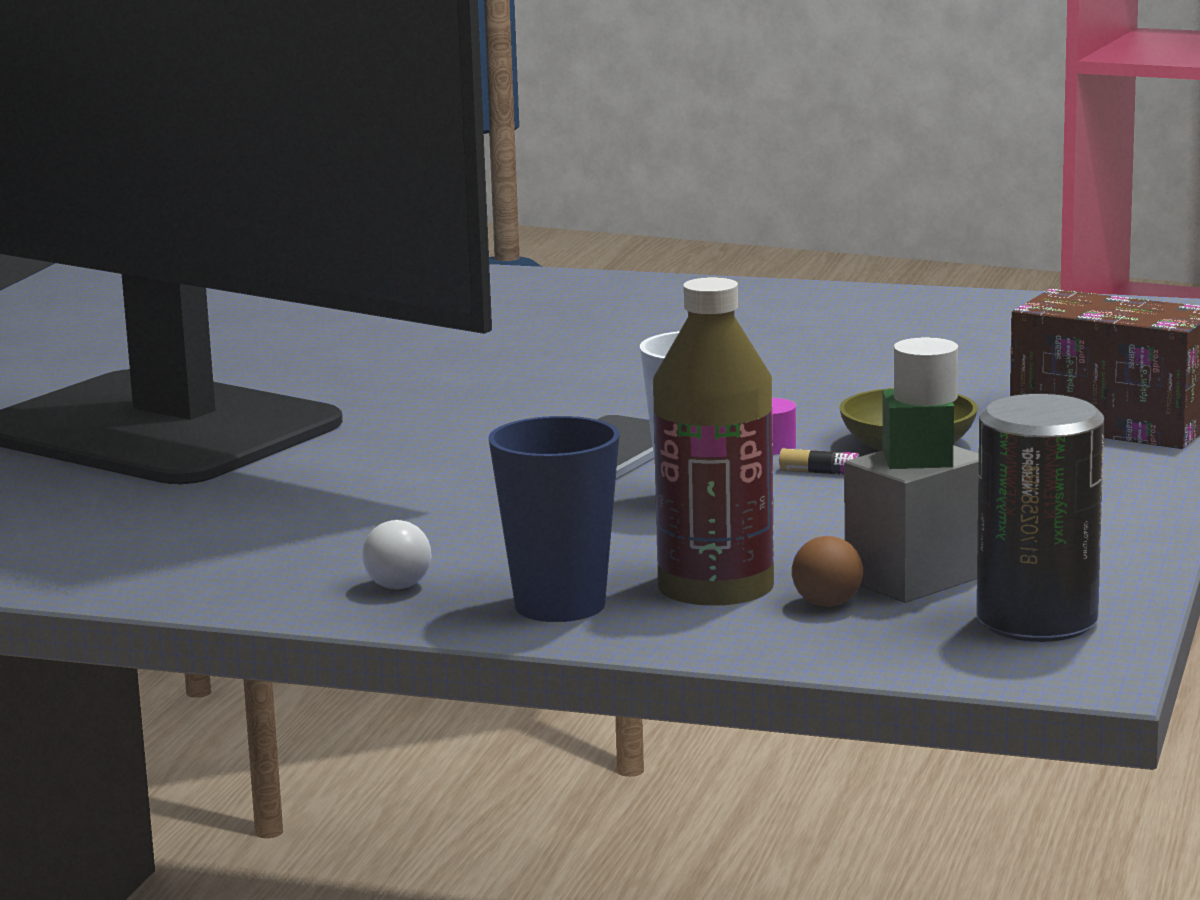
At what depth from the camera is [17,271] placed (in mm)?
2281

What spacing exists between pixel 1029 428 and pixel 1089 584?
97 mm

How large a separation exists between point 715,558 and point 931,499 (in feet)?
0.41

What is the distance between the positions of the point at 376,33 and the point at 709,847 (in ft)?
3.89

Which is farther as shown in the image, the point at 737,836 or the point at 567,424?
the point at 737,836

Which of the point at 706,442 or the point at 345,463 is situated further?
the point at 345,463

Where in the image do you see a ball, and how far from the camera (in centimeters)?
(396, 554), 153.7 centimeters

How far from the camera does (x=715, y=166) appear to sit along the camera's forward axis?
4.94 meters

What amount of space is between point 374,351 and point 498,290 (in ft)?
0.64

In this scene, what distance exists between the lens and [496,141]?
2942mm

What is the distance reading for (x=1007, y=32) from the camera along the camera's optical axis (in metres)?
4.62

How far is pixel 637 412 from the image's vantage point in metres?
1.88

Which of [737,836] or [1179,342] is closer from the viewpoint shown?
[1179,342]

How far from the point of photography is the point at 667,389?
1.49m

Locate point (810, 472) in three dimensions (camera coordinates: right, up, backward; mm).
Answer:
(135, -14, -1738)

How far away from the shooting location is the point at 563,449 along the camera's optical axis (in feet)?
5.03

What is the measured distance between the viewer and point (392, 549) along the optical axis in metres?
1.54

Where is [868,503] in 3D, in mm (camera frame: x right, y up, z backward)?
(151, -30, -1521)

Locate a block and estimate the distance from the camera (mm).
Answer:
(912, 524), 1503 mm
